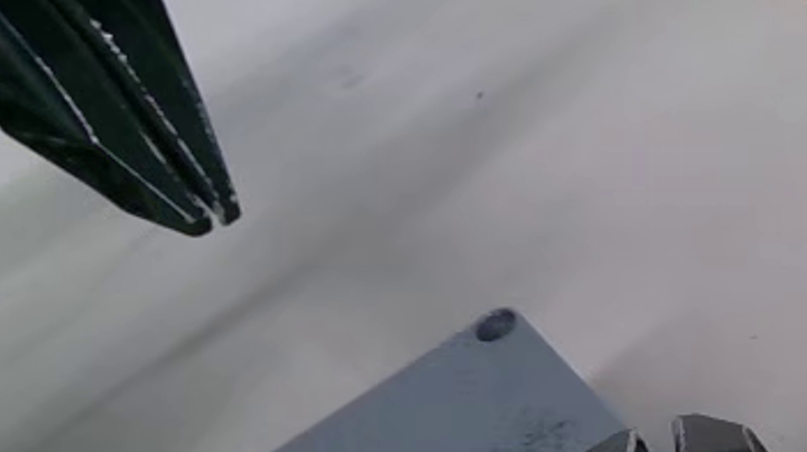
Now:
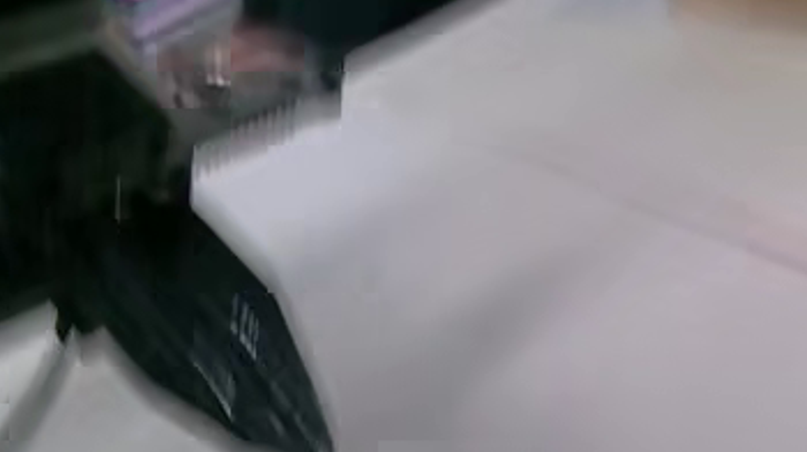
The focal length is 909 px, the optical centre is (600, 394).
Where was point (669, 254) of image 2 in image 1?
[703, 21]
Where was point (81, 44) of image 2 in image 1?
out of view
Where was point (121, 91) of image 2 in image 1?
out of view
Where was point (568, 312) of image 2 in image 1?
[587, 86]
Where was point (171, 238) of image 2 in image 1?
moved
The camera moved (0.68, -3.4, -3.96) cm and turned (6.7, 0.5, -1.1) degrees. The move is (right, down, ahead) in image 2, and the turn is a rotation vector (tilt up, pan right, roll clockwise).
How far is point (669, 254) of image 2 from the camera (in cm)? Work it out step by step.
Match in image 1: (703, 21)
Lens distortion: small
Corrected for the turn = (703, 21) rotated by (-6.7, -0.5, 1.1) degrees = (697, 142)
Shift in y = 142 - 254 = -112 px
Pixels from centre = 142 - 394 = -252 px
Depth = (focal length × move down - pixels from centre × move ahead) / shift = (909 × (-3.4) - (-252) × (-3.96)) / (-112) = (-3090.6 - 997.92) / (-112) = -4088.52 / (-112) = 36.5 cm
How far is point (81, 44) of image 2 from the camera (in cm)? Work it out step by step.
Match in image 1: out of view, so can't triangulate
Depth ≈ 16.8 cm
